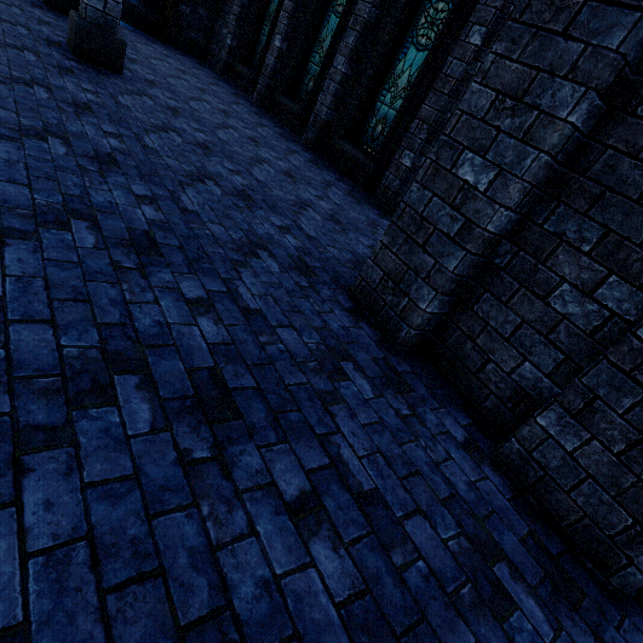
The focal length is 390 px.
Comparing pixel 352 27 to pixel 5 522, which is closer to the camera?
pixel 5 522

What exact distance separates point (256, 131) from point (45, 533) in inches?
333

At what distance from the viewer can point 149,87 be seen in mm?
6959

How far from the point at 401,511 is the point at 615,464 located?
1291 millimetres

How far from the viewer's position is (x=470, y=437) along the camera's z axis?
2.80 meters

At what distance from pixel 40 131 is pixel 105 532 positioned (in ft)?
12.5

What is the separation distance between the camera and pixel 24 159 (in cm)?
305

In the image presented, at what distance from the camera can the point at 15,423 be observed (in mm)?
1430

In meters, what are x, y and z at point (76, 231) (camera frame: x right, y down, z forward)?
(-1.65, -0.59, 2.60)

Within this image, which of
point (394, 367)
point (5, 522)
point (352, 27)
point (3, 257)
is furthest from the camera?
point (352, 27)

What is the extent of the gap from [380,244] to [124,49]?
237 inches

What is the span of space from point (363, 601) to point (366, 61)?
966 centimetres

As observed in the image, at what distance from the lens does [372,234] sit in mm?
6039

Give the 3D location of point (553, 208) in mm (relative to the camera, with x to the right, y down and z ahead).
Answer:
(1597, -765, 2776)

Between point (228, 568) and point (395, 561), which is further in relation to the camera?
point (395, 561)

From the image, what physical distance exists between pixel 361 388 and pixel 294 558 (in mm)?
1322

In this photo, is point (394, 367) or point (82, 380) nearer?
point (82, 380)

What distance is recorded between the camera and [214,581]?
1.31 metres

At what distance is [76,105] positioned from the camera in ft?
14.9

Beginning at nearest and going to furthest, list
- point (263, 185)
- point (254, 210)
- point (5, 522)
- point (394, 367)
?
point (5, 522), point (394, 367), point (254, 210), point (263, 185)

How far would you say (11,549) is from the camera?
1125 millimetres

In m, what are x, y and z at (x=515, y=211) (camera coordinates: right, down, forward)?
(1.37, -0.77, 2.84)

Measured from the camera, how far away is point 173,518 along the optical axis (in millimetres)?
1414
